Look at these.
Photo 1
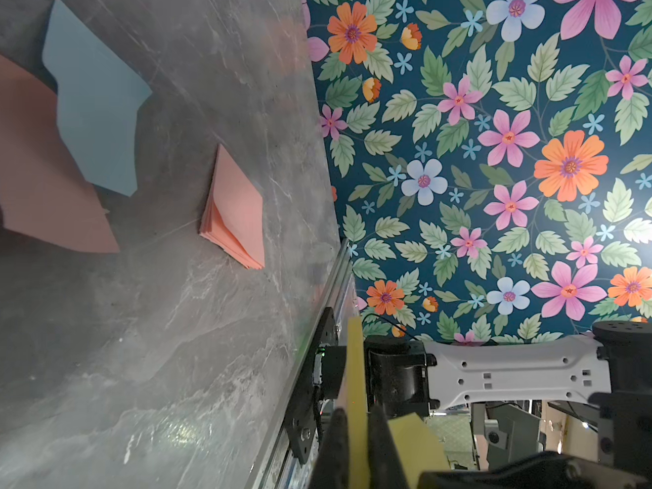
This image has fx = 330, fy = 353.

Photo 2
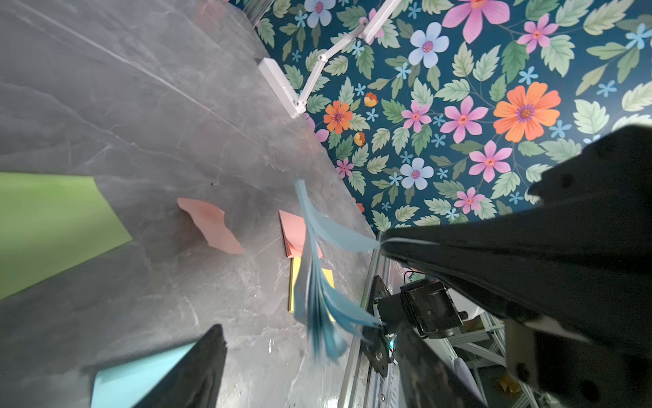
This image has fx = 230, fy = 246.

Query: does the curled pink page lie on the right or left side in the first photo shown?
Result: left
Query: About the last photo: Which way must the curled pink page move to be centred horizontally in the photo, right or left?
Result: right
